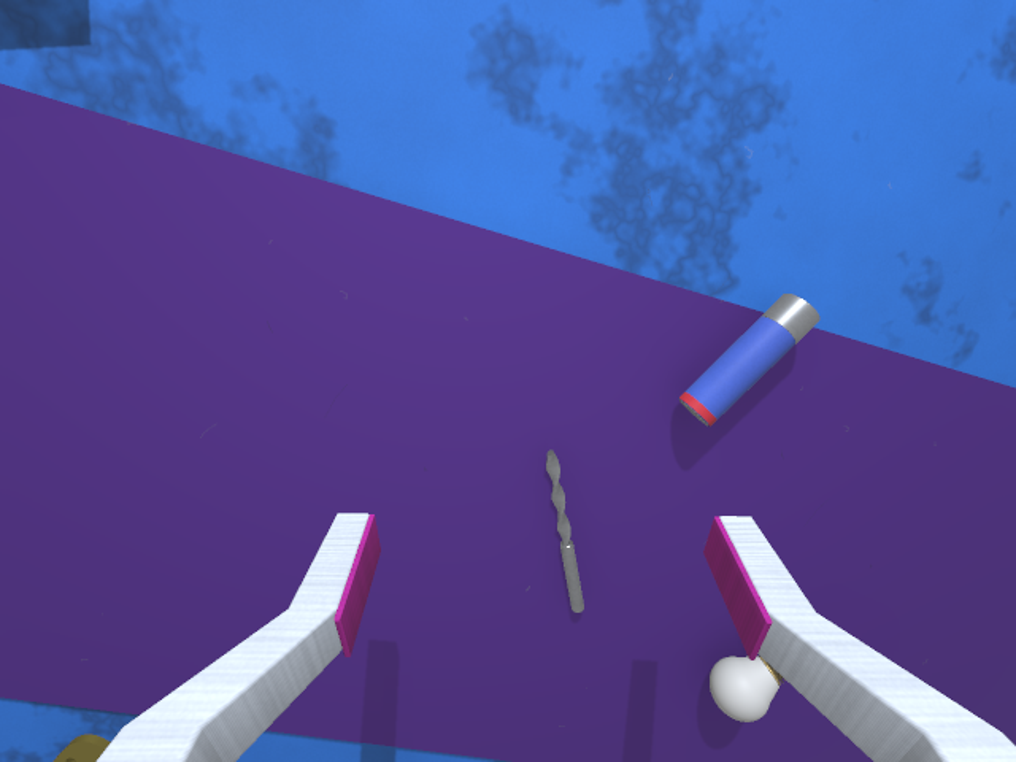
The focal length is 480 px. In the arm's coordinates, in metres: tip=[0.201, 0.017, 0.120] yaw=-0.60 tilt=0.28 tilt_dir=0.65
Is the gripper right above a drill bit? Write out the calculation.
Drill bit: pixel (565, 535)
Spot straight below the gripper: (523, 462)
Gap right in the image ~ 0.016 m
Gap up in the image ~ -0.029 m
Image right, in the arm's axes = (cos(yaw), sin(yaw)) = (cos(-0.60), sin(-0.60)) = (0.825, -0.565)
Image up, in the arm's axes = (-sin(yaw), cos(yaw)) = (0.565, 0.825)
Move = gap right * image right + gap up * image up = 0.016 * (0.825, -0.565) + (-0.029) * (0.565, 0.825) = (-0.003, -0.033) m
Target = tip + move = (0.201, 0.017) + (-0.003, -0.033) = (0.198, -0.016) m
Length of the move = sqrt((-0.003)**2 + (-0.033)**2) = 0.033 m
Lined up (within 0.02 m)? 0.033 >= 0.02, so no
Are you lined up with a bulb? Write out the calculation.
Bulb: pixel (743, 686)
Spot straight below the gripper: (523, 462)
Gap right in the image ~ 0.086 m
Gap up in the image ~ -0.090 m
Image right, in the arm's axes = (cos(yaw), sin(yaw)) = (cos(-0.60), sin(-0.60)) = (0.825, -0.565)
Image up, in the arm's axes = (-sin(yaw), cos(yaw)) = (0.565, 0.825)
Move = gap right * image right + gap up * image up = 0.086 * (0.825, -0.565) + (-0.090) * (0.565, 0.825) = (0.020, -0.123) m
Target = tip + move = (0.201, 0.017) + (0.020, -0.123) = (0.221, -0.106) m
Length of the move = sqrt(0.020**2 + (-0.123)**2) = 0.125 m
Lined up (within 0.02 m)? 0.125 >= 0.02, so no
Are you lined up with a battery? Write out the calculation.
Battery: pixel (750, 357)
Spot straight below the gripper: (523, 462)
Gap right in the image ~ 0.073 m
Gap up in the image ~ 0.040 m
Image right, in the arm's axes = (cos(yaw), sin(yaw)) = (cos(-0.60), sin(-0.60)) = (0.825, -0.565)
Image up, in the arm's axes = (-sin(yaw), cos(yaw)) = (0.565, 0.825)
Move = gap right * image right + gap up * image up = 0.073 * (0.825, -0.565) + 0.040 * (0.565, 0.825) = (0.083, -0.008) m
Target = tip + move = (0.201, 0.017) + (0.083, -0.008) = (0.284, 0.009) m
Length of the move = sqrt(0.083**2 + (-0.008)**2) = 0.083 m
Lined up (within 0.02 m)? 0.083 >= 0.02, so no
